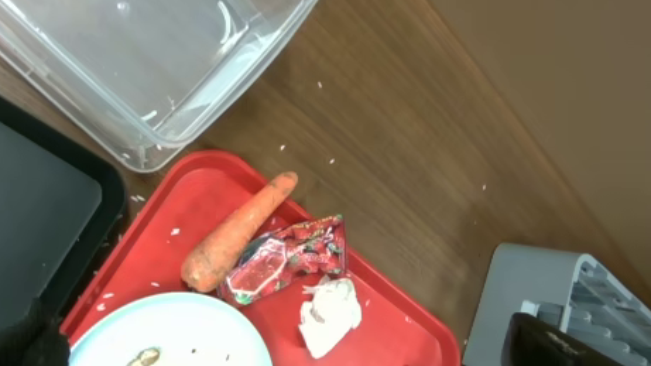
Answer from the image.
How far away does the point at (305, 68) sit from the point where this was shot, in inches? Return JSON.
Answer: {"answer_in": 18.2}
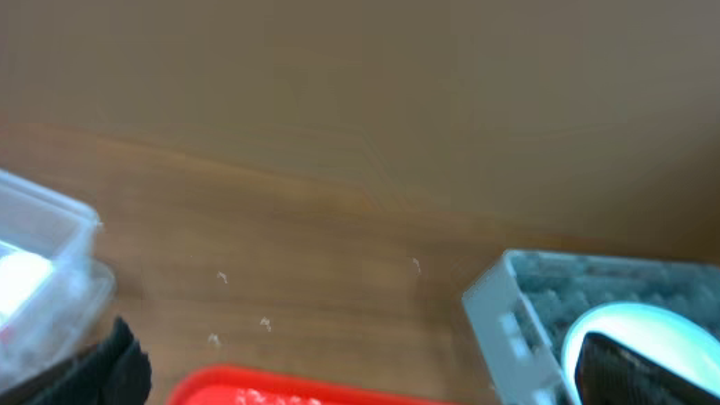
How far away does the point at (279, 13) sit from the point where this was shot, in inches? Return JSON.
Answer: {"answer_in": 20.5}
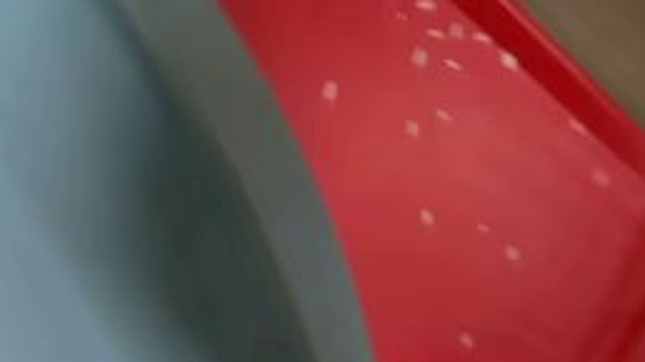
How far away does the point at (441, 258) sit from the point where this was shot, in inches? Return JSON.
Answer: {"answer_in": 15.1}
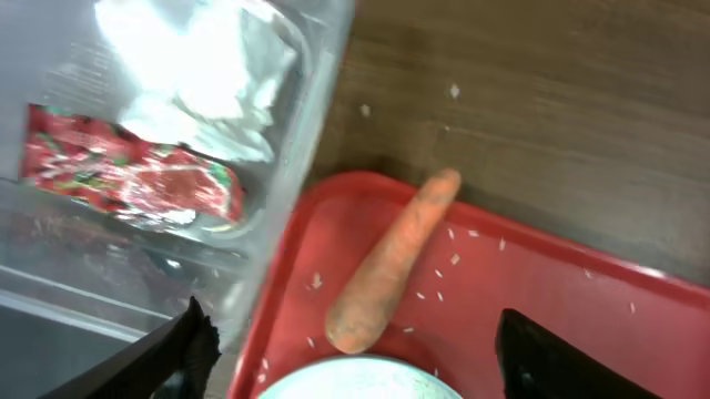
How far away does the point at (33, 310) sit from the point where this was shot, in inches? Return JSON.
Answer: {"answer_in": 9.4}
